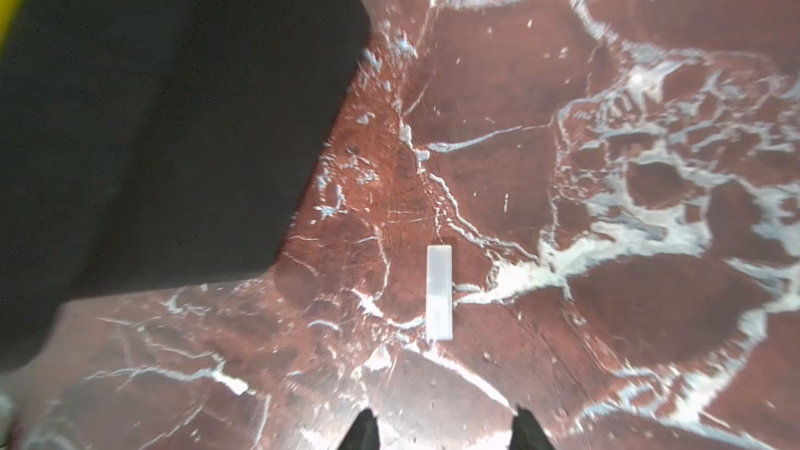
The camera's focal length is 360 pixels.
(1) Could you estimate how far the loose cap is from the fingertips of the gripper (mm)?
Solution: 79 millimeters
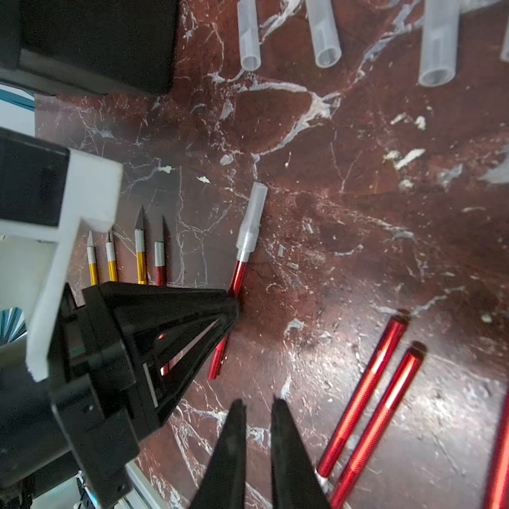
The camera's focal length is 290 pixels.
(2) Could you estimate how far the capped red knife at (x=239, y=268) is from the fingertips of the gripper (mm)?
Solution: 108 millimeters
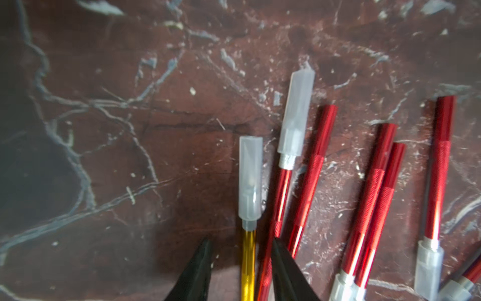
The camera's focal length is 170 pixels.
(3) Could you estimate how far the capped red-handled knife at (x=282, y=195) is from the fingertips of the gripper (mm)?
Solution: 36 millimeters
